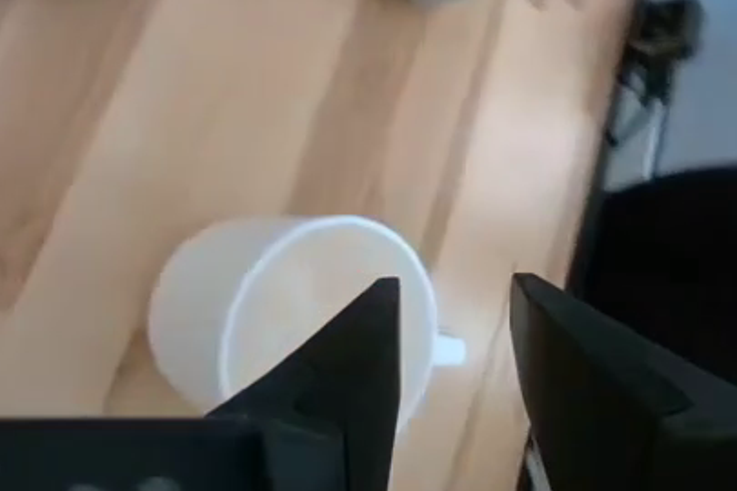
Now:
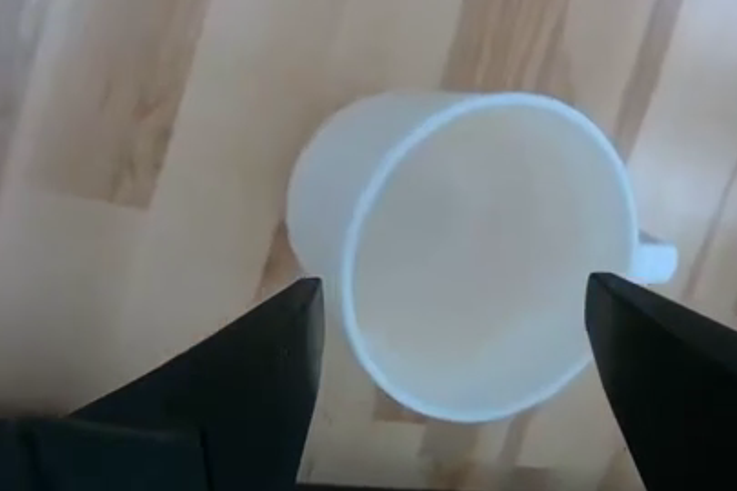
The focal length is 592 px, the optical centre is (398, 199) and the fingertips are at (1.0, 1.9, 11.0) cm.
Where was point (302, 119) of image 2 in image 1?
[164, 238]
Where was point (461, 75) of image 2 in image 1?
[301, 207]
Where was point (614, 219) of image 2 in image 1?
[419, 316]
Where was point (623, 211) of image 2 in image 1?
[427, 308]
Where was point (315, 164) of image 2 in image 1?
[180, 274]
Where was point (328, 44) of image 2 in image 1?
[192, 177]
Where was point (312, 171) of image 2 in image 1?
[176, 280]
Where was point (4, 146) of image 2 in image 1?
out of view
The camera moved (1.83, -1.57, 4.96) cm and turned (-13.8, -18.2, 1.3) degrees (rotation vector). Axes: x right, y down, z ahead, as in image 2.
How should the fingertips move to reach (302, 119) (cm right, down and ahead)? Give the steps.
In image 1: (164, 238)
Lens distortion: small
With the camera's turn undone = (164, 238) rotated by (13.8, 18.2, -1.3) degrees = (362, 98)
Parallax in x = 362 - 302 = 60 px
Pixels from centre = 362 - 398 = -36 px
Depth = (focal length · move right - pixels from centre · move ahead) / parallax = (592 · 1.83 - (-36) · 4.96) / 60 = (1083.36 - (-178.56)) / 60 = 1261.92 / 60 = 21.0 cm
Right of the camera = (x - centre x) · depth / focal length = (302 - 398) · 21.0 / 592 = -3.4 cm
Down from the camera = (y - centre y) · depth / focal length = (119 - 199) · 21.0 / 592 = -2.8 cm
From the fingertips = (right, down, depth) - fingertips = (-3.4, -2.8, 21.0) - (1.0, 1.9, 11.0) = (-4.4, -4.7, 10.0) cm
If I closed now, would that point be between the fingertips? no
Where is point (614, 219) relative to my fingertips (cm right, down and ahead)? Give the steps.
In image 1: (419, 316)
Lens distortion: small
With the camera's turn undone = (419, 316) rotated by (13.8, 18.2, -1.3) degrees = (616, 171)
Parallax in y = 171 - 219 = -48 px
Pixels from centre = 171 - 199 = -28 px
Depth = (focal length · move down - pixels from centre · move ahead) / parallax = (592 · (-1.57) - (-28) · 4.96) / (-48) = (-929.44 - (-138.88)) / (-48) = -790.56 / (-48) = 16.5 cm
Right of the camera = (x - centre x) · depth / focal length = (614 - 398) · 16.5 / 592 = 6.0 cm
Down from the camera = (y - centre y) · depth / focal length = (219 - 199) · 16.5 / 592 = 0.6 cm
From the fingertips = (right, down, depth) - fingertips = (6.0, 0.6, 16.5) - (1.0, 1.9, 11.0) = (5.0, -1.3, 5.5) cm
If I closed now, would that point be between the fingertips? no
